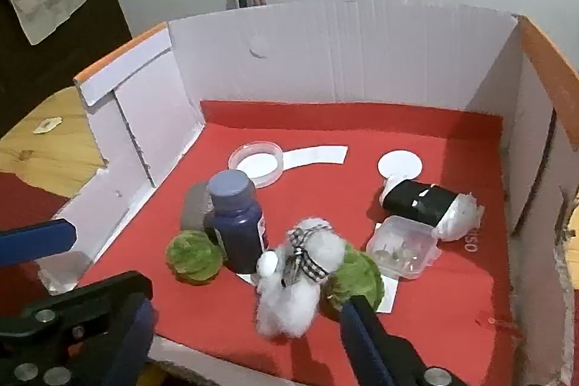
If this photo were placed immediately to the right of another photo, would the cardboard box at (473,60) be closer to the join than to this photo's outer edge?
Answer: no
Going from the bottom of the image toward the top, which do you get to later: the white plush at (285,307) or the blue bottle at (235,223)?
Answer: the blue bottle
